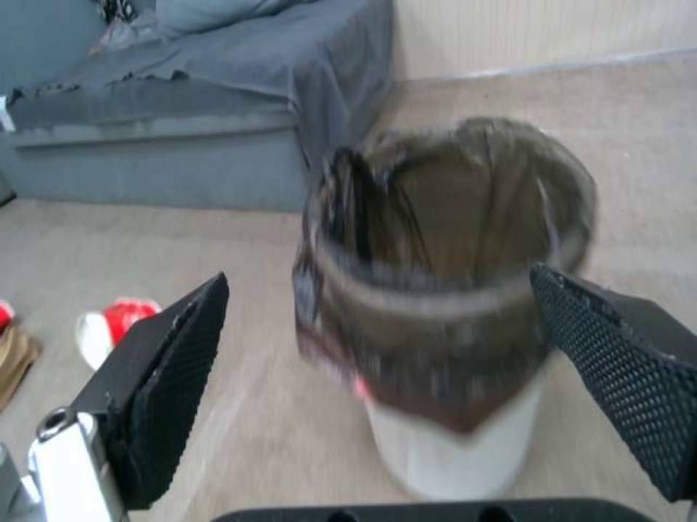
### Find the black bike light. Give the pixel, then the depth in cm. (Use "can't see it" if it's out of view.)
can't see it

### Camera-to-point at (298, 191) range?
Approx. 94.2 centimeters

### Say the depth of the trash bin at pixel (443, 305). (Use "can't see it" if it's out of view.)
Approx. 25.4 centimeters

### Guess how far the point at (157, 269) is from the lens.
Approx. 91.0 centimeters

